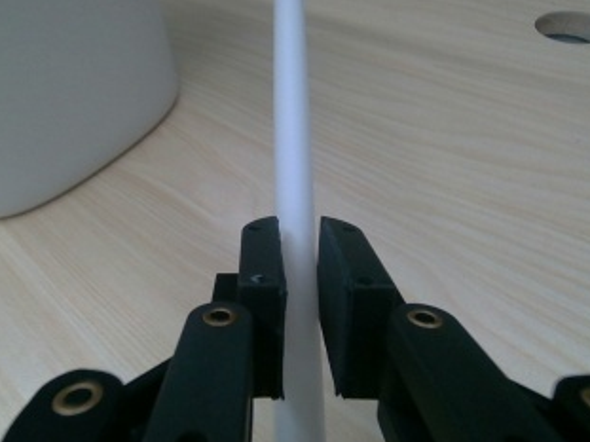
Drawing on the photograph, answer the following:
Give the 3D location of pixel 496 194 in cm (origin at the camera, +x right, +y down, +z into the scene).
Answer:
(10.3, -1.4, 22.2)

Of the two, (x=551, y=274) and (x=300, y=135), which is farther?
(x=551, y=274)

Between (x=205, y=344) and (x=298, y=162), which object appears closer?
(x=205, y=344)

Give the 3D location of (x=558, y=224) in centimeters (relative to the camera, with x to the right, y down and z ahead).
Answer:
(12.6, 0.2, 20.9)

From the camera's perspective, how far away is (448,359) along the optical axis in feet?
0.199

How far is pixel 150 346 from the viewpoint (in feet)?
0.587

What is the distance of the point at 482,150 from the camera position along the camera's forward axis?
0.242 metres

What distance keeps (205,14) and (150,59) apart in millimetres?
155

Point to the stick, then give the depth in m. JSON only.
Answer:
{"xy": [293, 114], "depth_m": 0.127}

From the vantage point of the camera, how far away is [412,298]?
0.189 m

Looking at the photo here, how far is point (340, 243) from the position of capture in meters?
0.089

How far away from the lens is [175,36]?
13.81 inches

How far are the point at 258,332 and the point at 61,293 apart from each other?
0.542ft

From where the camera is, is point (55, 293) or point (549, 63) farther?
point (549, 63)

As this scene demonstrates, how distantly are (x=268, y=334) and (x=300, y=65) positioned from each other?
10.1 centimetres

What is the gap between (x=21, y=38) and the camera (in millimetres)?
175

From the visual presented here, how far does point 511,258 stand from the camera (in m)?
0.199

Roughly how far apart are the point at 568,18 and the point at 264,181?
0.276 m
